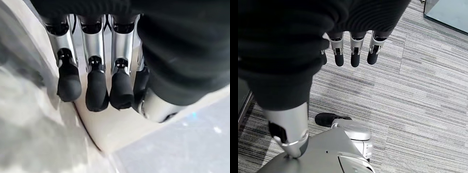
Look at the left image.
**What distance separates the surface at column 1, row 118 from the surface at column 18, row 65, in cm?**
Approximately 4.1 centimetres.

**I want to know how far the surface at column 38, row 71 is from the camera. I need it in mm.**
Approximately 118 millimetres.

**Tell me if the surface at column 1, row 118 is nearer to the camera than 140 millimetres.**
Yep.

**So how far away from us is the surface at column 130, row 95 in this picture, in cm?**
Approximately 12.1 centimetres.

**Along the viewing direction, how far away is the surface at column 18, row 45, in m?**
Approximately 0.102 metres.

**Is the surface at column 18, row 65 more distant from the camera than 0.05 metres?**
Yep.

